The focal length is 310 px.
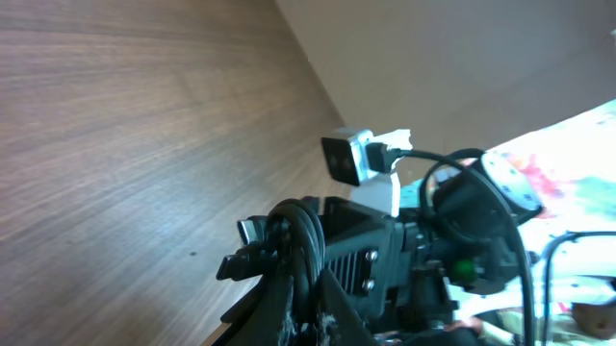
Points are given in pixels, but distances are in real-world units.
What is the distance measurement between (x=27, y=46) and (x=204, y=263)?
9.90 inches

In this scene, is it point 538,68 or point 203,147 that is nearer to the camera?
point 203,147

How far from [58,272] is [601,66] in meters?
1.039

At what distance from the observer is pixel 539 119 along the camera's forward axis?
0.785 meters

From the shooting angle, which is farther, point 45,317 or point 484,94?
point 484,94

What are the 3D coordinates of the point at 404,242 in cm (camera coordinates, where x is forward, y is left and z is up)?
(21.5, -6.6, -4.7)

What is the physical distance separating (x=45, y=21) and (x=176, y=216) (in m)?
0.219

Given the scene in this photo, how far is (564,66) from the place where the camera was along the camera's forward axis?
0.737 m

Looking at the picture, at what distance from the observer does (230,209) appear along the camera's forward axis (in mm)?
393

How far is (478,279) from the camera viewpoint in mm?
241

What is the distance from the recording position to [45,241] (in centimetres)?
22.2

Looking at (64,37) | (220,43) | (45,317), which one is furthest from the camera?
(220,43)

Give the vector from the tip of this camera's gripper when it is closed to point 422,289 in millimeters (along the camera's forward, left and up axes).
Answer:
(136, -85, -53)

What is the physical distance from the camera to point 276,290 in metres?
0.075

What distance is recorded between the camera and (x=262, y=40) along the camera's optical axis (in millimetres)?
693

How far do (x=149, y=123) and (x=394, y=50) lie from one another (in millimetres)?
698

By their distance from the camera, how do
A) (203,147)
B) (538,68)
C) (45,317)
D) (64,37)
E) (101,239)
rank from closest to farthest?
(45,317) → (101,239) → (64,37) → (203,147) → (538,68)

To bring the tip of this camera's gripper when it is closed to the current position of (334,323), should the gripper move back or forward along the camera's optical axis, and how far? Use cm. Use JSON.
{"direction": "back", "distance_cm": 3.4}

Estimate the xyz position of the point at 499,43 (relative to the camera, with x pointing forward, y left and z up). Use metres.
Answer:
(0.763, -0.470, 0.322)

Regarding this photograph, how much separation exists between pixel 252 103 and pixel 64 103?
30.2cm

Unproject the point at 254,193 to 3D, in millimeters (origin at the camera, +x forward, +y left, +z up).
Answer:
(447, 77, -28)

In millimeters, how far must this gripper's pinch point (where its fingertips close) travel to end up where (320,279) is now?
13

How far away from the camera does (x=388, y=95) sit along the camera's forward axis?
34.65 inches

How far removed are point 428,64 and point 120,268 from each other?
826 mm

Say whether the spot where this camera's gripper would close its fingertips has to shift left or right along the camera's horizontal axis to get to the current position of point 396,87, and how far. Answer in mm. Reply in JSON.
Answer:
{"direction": "right", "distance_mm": 244}

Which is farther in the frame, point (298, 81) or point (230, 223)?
point (298, 81)

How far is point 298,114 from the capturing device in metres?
0.694
